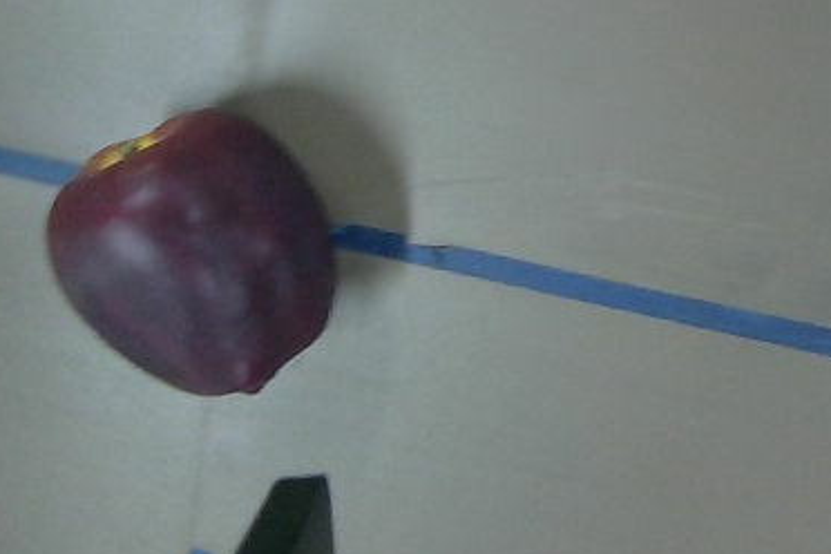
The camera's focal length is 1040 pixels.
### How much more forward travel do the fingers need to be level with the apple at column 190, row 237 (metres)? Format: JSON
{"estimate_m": 0.136}

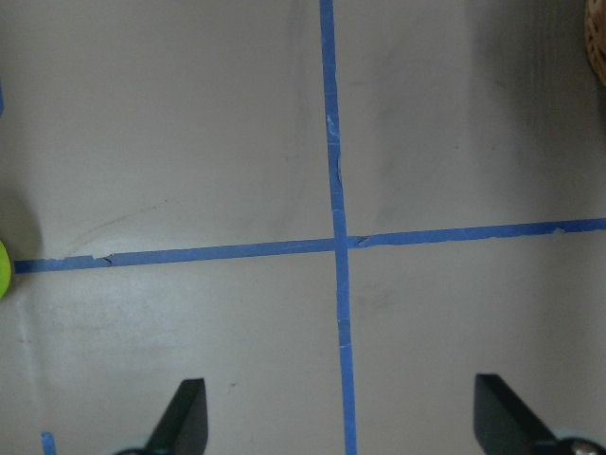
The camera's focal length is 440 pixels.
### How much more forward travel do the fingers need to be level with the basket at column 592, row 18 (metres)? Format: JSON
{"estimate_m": 0.179}

